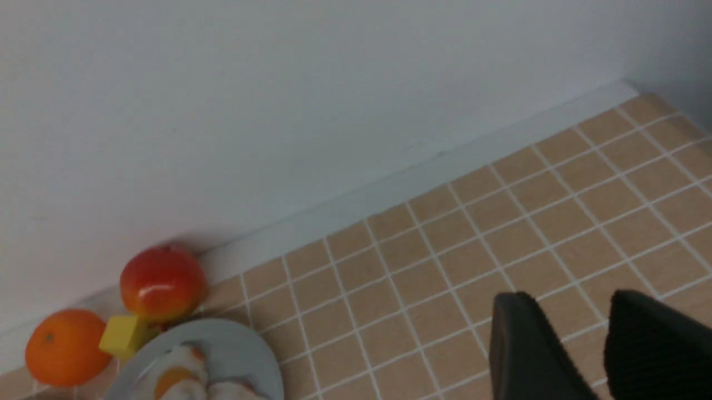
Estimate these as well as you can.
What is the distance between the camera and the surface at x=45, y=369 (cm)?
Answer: The surface at x=45, y=369 sits about 47.4 cm away.
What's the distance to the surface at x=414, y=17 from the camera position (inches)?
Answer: It's 16.2 in away.
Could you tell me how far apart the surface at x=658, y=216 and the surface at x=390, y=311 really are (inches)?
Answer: They're about 9.7 in apart.
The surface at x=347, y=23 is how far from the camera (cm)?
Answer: Approximately 39.6 cm.
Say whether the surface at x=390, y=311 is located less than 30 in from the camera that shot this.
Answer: Yes.
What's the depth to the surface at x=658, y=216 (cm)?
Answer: I'd say 43.8 cm.
